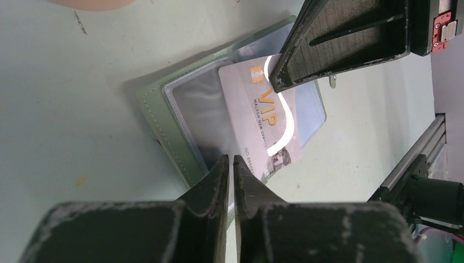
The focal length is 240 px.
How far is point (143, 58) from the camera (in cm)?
12.8
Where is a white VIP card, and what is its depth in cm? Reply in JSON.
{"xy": [261, 109], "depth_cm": 16.9}
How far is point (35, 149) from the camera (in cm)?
10.0
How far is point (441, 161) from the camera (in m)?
0.538
